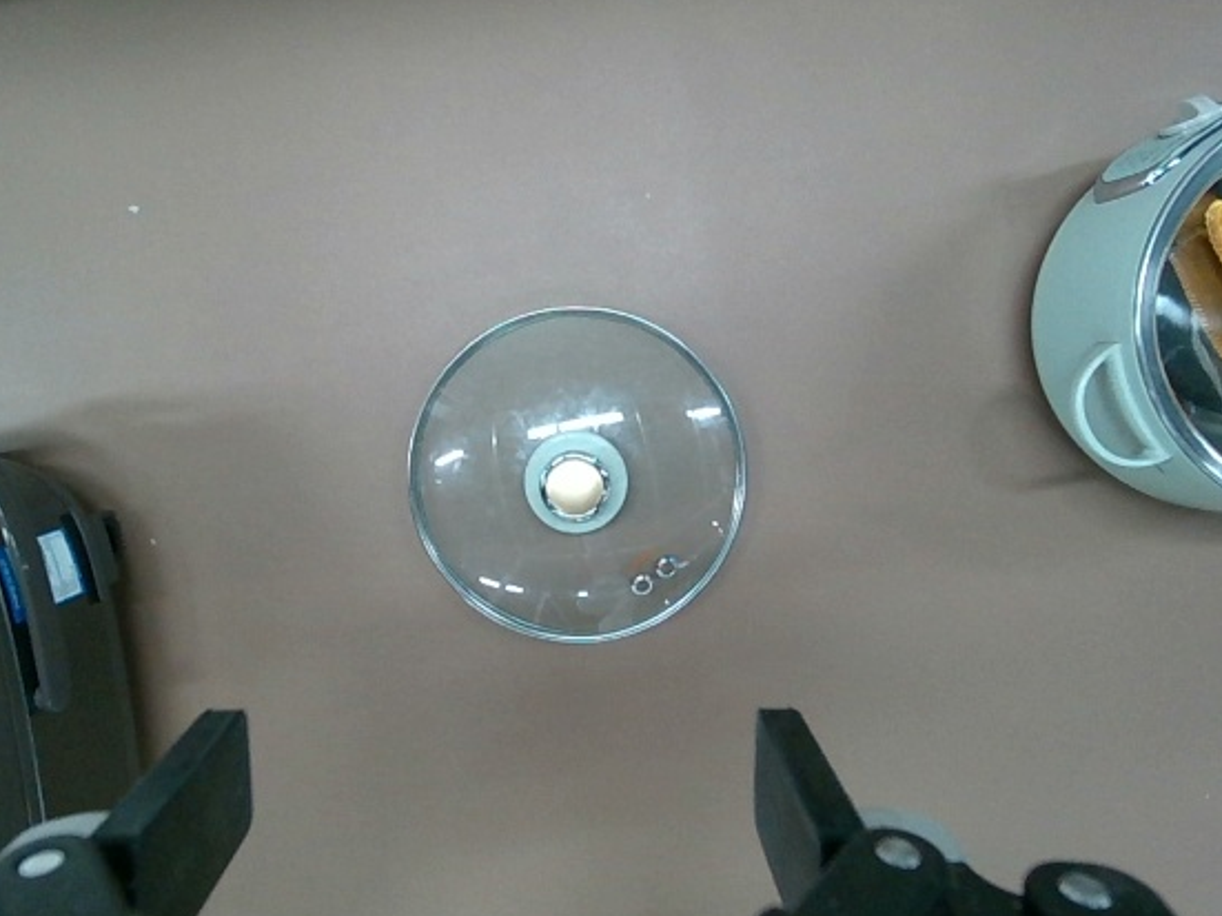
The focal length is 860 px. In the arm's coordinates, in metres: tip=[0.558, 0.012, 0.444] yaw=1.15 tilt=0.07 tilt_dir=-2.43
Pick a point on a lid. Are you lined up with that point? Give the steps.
Lid: pixel (575, 477)
Where the gripper would land: (583, 465)
Offset right in the image: about -0.005 m
Offset up in the image: about -0.008 m
Image right, in the arm's axes = (cos(yaw), sin(yaw)) = (cos(1.15), sin(1.15)) = (0.408, 0.913)
Image up, in the arm's axes = (-sin(yaw), cos(yaw)) = (-0.913, 0.408)
Move = offset right * image right + offset up * image up = -0.005 * (0.408, 0.913) + (-0.008) * (-0.913, 0.408) = (0.005, -0.008) m
Goal = tip + move = (0.558, 0.012) + (0.005, -0.008) = (0.563, 0.004) m
Length of the move = sqrt(0.005^2 + (-0.008)^2) = 0.009 m
Lined up (within 0.02 m)? 0.009 < 0.02, so yes
